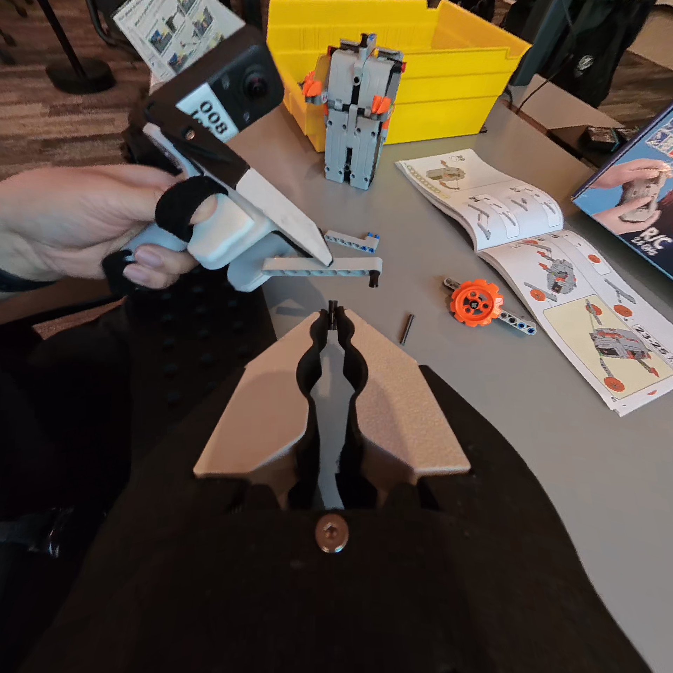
The surface at (x=159, y=437) has a depth from the camera of 16.9 centimetres.
The surface at (x=505, y=134) has a depth from the camera of 45.1 centimetres.
The surface at (x=339, y=1) has a depth from the camera of 40.5 centimetres.
The surface at (x=99, y=503) has a depth from the camera of 16.9 centimetres.
The surface at (x=24, y=379) has a depth from the camera of 20.0 centimetres.
The surface at (x=461, y=235) has a depth from the camera of 31.6 centimetres.
The camera sees the surface at (x=324, y=483) at a depth of 18.0 centimetres.
Straight-line distance, the surface at (x=339, y=1) to the surface at (x=159, y=437): 60.0 centimetres.
